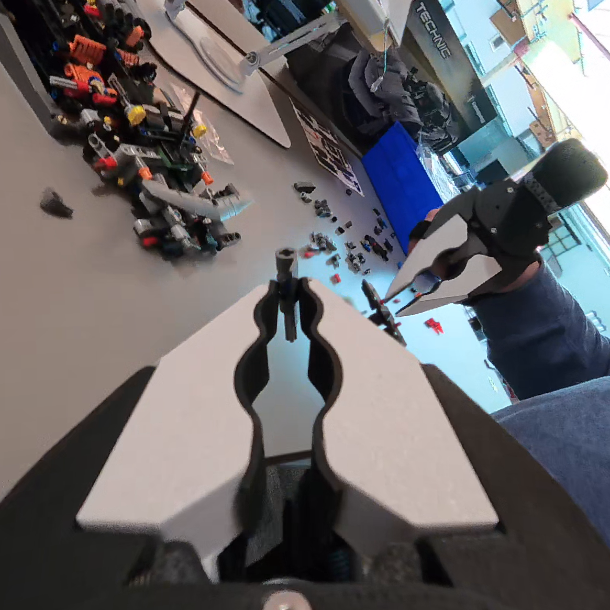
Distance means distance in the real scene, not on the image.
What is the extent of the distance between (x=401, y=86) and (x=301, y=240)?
1.853 ft

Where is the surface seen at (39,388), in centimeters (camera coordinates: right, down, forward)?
(-11.2, 3.6, 17.0)

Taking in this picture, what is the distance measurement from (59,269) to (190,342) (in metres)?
0.147

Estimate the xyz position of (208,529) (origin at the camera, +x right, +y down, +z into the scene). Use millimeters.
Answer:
(-16, 37, 66)

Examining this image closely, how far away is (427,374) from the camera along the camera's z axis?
9.2cm

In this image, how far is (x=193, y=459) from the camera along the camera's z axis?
0.071 meters

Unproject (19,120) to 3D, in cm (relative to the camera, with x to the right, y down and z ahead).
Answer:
(-16.3, -10.4, 23.9)

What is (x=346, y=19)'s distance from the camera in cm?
50.5

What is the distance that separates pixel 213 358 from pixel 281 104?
0.660 meters

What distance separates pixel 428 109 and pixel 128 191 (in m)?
0.807

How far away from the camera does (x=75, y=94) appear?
0.845 feet

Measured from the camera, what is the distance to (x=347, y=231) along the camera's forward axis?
0.606 metres

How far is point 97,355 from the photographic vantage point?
0.199 metres

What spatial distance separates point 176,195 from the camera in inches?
10.06

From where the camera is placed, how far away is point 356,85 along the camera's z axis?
84.3 cm

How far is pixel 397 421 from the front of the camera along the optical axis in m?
0.080
